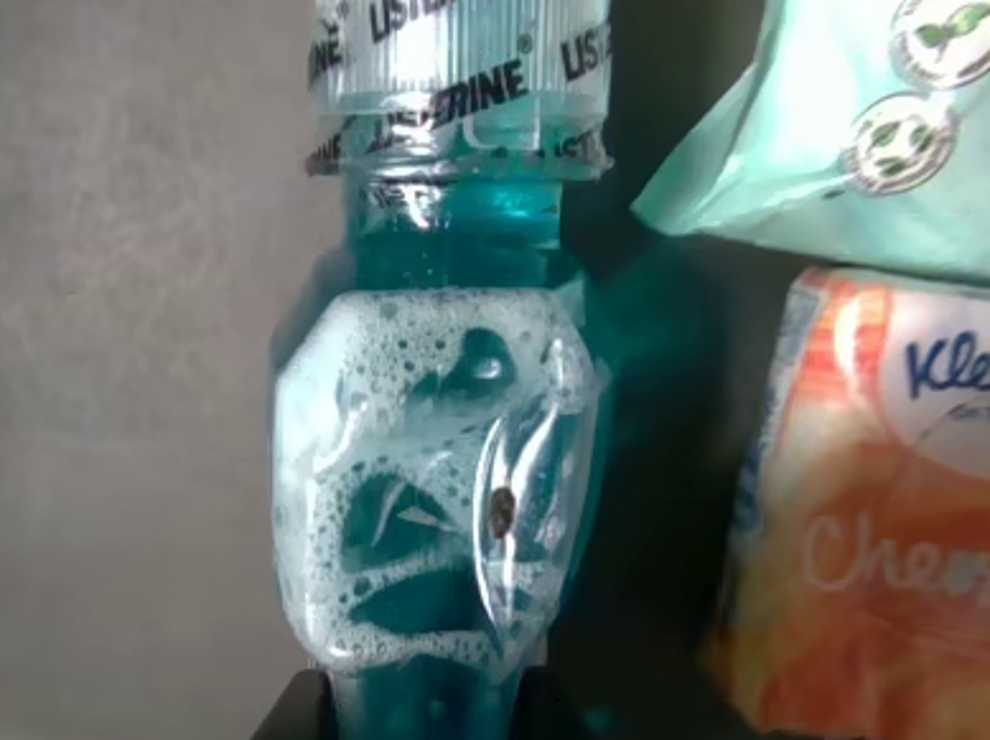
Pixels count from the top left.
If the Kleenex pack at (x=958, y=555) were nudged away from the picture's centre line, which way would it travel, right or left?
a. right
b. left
a. right
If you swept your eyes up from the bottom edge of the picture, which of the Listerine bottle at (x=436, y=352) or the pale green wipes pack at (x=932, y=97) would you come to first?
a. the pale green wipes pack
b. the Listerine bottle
b. the Listerine bottle
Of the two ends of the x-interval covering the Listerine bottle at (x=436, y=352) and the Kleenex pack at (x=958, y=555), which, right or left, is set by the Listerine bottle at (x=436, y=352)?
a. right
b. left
b. left
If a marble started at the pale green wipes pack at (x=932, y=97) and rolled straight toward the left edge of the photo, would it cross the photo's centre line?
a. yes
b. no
a. yes
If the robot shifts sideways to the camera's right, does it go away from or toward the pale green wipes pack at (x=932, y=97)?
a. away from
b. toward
b. toward
